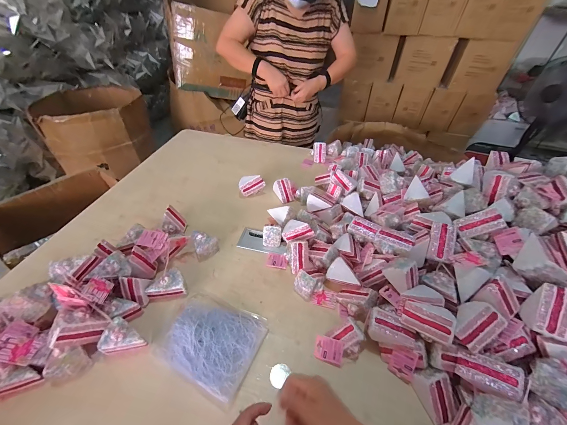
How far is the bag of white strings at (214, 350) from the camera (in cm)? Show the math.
Edge pixels: (251, 312), (209, 396)
Actual size: about 20.8 cm
Apparent size = sqrt((251 - 209)^2 + (396 - 312)^2) = 94 px
Focal length: about 250 px
Distance = focal length * actual size / apparent size = 250 * 20.8 / 94 = 55.3 cm
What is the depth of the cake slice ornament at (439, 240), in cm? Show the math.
Edge pixels: (445, 223), (439, 262)
Actual size: about 9.5 cm
Apparent size = sqrt((445 - 439)^2 + (262 - 223)^2) = 39 px
Distance = focal length * actual size / apparent size = 250 * 9.5 / 39 = 60.9 cm
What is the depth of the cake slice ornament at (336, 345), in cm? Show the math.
Edge pixels: (316, 358), (361, 329)
Actual size: about 11.7 cm
Apparent size = sqrt((361 - 316)^2 + (358 - 329)^2) = 54 px
Distance = focal length * actual size / apparent size = 250 * 11.7 / 54 = 54.2 cm
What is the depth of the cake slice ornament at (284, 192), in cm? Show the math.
Edge pixels: (277, 179), (292, 201)
Actual size: about 9.7 cm
Apparent size = sqrt((292 - 277)^2 + (201 - 179)^2) = 27 px
Distance = focal length * actual size / apparent size = 250 * 9.7 / 27 = 89.8 cm
